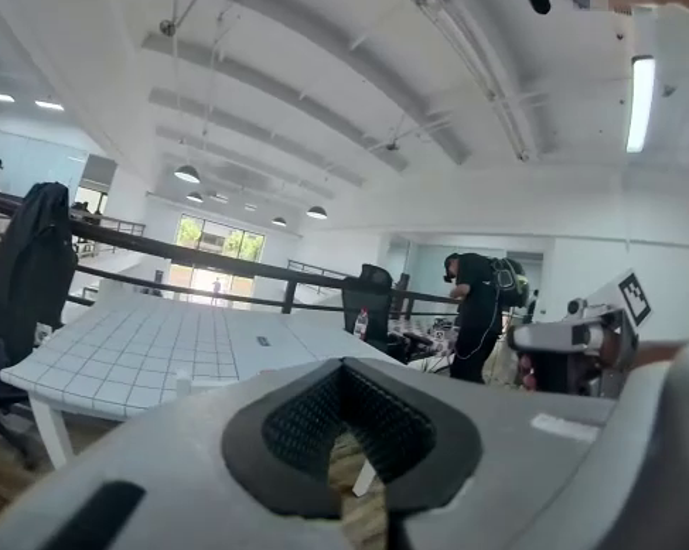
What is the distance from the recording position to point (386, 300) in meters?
1.733

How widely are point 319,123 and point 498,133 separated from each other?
3149mm

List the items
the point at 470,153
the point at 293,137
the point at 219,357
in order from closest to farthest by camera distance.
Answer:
the point at 219,357 → the point at 470,153 → the point at 293,137

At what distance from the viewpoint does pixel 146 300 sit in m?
0.758

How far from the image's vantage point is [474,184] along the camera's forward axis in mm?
3473

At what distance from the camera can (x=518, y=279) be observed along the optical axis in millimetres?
1397

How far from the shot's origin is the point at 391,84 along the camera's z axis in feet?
7.393

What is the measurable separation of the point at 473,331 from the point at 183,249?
6.603ft

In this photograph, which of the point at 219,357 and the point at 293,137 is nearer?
the point at 219,357

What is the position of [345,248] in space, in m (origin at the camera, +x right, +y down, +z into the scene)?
(0.043, -0.742, 5.845)

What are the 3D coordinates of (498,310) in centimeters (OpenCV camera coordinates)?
(121.0, 29.6, 148.8)

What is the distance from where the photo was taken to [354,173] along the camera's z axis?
5278mm

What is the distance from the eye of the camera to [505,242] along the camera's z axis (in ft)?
13.185

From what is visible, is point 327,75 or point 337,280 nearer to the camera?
point 337,280

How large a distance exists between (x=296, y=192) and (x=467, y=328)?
6.174 m

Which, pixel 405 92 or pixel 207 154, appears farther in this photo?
pixel 207 154

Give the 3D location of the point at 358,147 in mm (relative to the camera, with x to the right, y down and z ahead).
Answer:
(321, -2714, 4100)

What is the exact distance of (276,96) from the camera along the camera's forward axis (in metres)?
2.683

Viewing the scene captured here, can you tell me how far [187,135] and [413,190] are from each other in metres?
5.631

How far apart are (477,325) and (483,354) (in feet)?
0.796

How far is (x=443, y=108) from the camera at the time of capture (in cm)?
244.8

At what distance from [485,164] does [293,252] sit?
211.03 inches

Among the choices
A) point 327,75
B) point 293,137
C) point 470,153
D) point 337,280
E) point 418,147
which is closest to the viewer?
point 337,280
